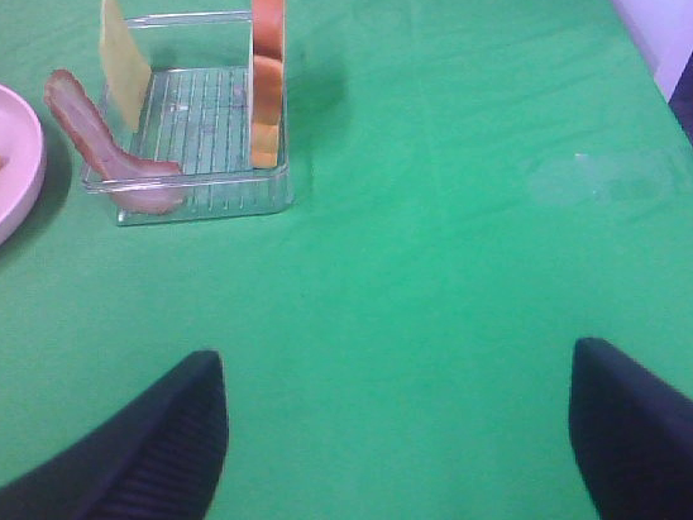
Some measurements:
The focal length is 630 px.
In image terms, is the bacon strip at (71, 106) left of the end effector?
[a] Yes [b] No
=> [a]
